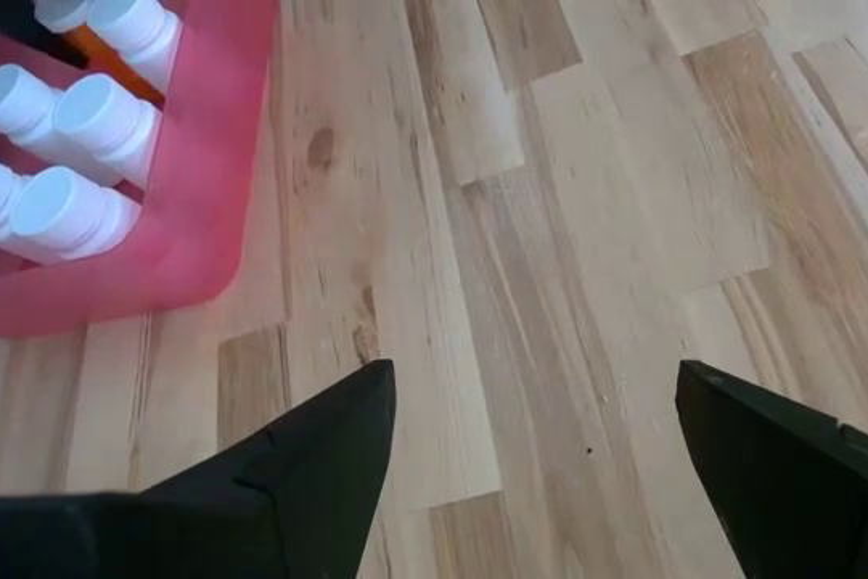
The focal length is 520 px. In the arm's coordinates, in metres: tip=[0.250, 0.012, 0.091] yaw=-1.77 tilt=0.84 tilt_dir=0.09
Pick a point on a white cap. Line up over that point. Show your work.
White cap: pixel (12, 97)
Spot straight below the gripper: (603, 448)
Error right in the picture ≈ -0.282 m
Error up in the picture ≈ 0.179 m
Picture right, in the arm's axes = (cos(yaw), sin(yaw)) = (cos(-1.77), sin(-1.77)) = (-0.198, -0.980)
Picture up, in the arm's axes = (-sin(yaw), cos(yaw)) = (0.980, -0.198)
Move = error right × picture right + error up × picture up = -0.282 × (-0.198, -0.980) + 0.179 × (0.980, -0.198) = (0.231, 0.241) m
Target = tip + move = (0.250, 0.012) + (0.231, 0.241) = (0.481, 0.253) m
Length of the move = √(0.231² + 0.241²) = 0.334 m
Already lined up (within 0.02 m)? 0.334 ≥ 0.02, so no
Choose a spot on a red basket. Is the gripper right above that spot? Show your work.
Red basket: pixel (172, 266)
Spot straight below the gripper: (603, 448)
Error right in the picture ≈ -0.189 m
Error up in the picture ≈ 0.085 m
Picture right, in the arm's axes = (cos(yaw), sin(yaw)) = (cos(-1.77), sin(-1.77)) = (-0.198, -0.980)
Picture up, in the arm's axes = (-sin(yaw), cos(yaw)) = (0.980, -0.198)
Move = error right × picture right + error up × picture up = -0.189 × (-0.198, -0.980) + 0.085 × (0.980, -0.198) = (0.121, 0.168) m
Target = tip + move = (0.250, 0.012) + (0.121, 0.168) = (0.371, 0.180) m
Length of the move = √(0.121² + 0.168²) = 0.207 m
Lined up (within 0.02 m)? 0.207 ≥ 0.02, so no
